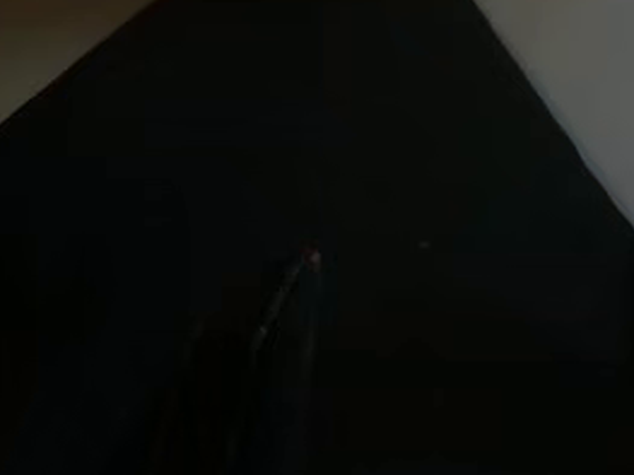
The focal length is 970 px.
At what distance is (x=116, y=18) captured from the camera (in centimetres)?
68.4

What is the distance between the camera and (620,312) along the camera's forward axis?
628mm

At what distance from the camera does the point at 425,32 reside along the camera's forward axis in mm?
619

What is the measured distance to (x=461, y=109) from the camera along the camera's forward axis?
62.2cm

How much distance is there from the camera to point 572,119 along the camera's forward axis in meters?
0.612

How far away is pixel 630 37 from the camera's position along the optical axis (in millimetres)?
596

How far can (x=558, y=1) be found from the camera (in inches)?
23.70
